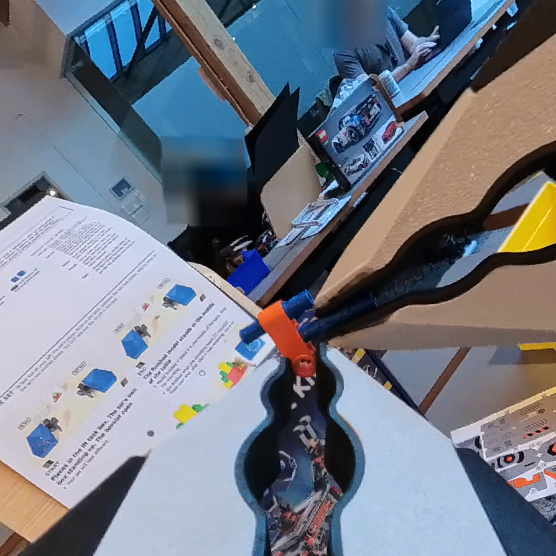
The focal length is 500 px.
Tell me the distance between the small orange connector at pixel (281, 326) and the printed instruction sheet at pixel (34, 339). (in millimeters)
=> about 455 millimeters
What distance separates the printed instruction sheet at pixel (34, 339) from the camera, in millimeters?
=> about 522 millimeters
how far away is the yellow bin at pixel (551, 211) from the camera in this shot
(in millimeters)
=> about 655 millimeters
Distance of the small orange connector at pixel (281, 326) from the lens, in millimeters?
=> about 144 millimeters
